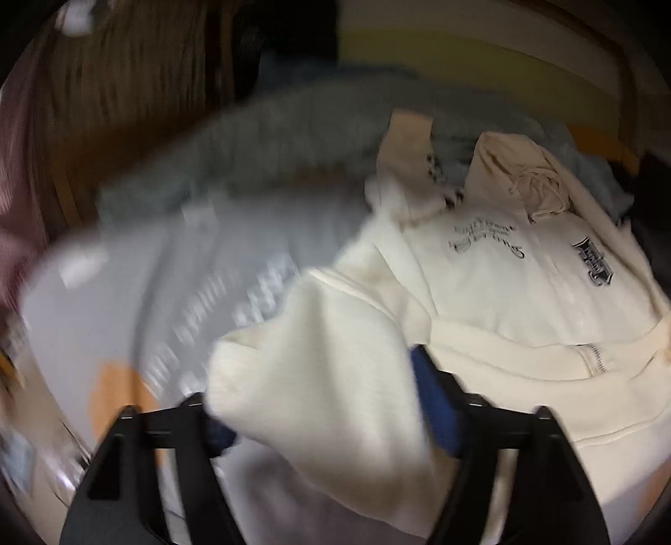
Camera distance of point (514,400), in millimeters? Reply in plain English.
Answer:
By my estimate, point (514,400) is 112 millimeters from the camera.
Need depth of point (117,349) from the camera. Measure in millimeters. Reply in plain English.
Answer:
In this image, the depth of point (117,349) is roughly 163 millimeters.
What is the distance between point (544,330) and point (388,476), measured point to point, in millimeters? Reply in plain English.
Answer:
The estimated distance from point (388,476) to point (544,330) is 189 millimeters.
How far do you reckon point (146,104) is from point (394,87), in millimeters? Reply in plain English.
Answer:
As the crow flies, point (146,104) to point (394,87) is 847 millimeters.
